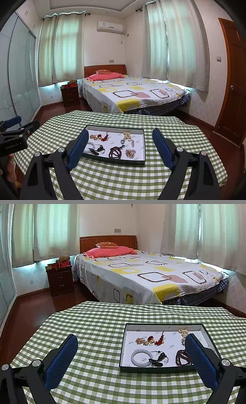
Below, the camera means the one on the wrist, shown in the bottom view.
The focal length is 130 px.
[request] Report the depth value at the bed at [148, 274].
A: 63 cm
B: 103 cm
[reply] B
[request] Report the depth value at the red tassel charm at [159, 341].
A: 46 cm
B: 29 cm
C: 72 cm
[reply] A
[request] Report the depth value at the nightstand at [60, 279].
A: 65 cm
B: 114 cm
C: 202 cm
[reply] C
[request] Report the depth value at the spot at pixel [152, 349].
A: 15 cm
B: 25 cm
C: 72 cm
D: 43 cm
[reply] D
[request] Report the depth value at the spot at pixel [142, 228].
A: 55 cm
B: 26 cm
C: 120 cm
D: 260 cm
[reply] D
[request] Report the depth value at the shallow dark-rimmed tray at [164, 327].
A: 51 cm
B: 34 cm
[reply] A
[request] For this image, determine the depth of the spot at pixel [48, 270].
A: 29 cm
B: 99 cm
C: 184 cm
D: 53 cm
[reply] C
